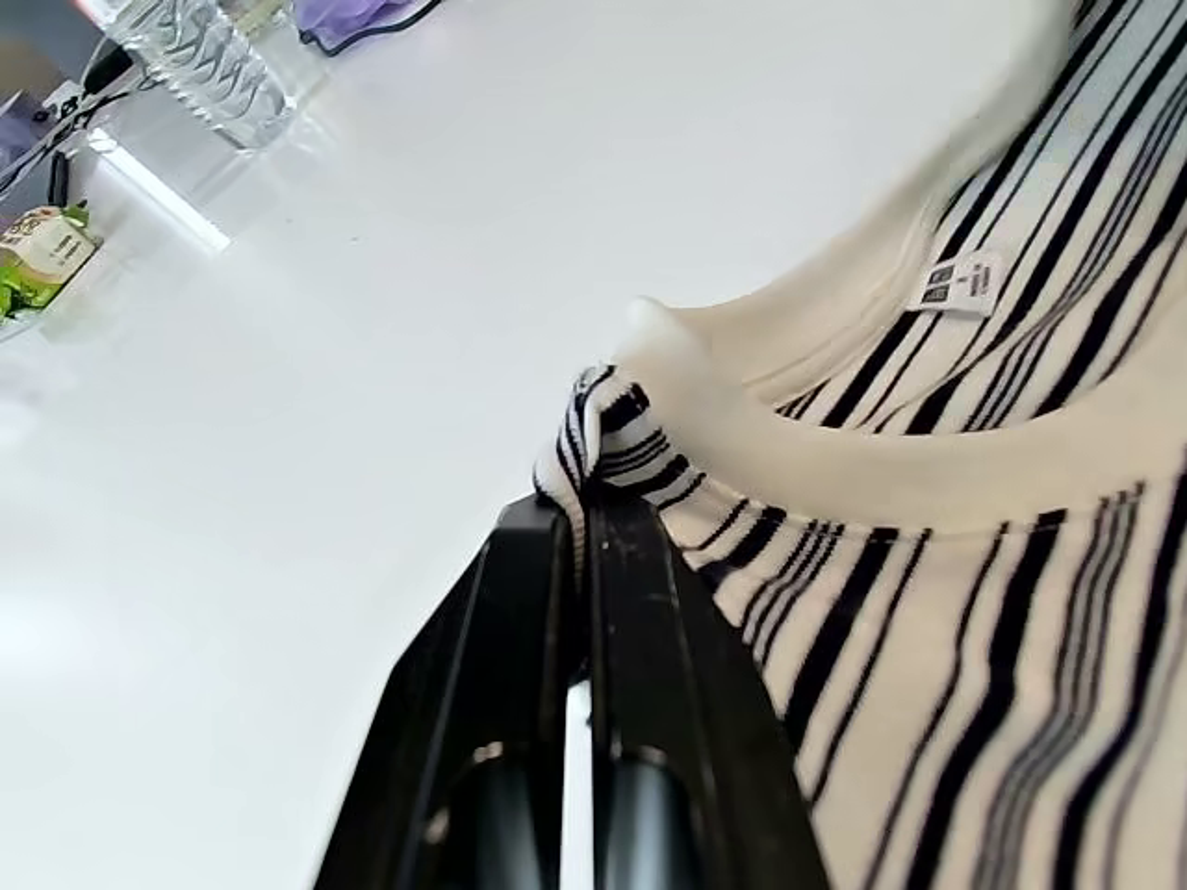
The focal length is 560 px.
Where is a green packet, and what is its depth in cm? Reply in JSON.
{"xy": [47, 245], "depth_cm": 46.7}
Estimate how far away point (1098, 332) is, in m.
0.139
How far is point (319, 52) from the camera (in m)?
0.534
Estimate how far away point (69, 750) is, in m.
0.228
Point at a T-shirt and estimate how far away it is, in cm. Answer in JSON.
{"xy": [957, 607], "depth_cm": 12.5}
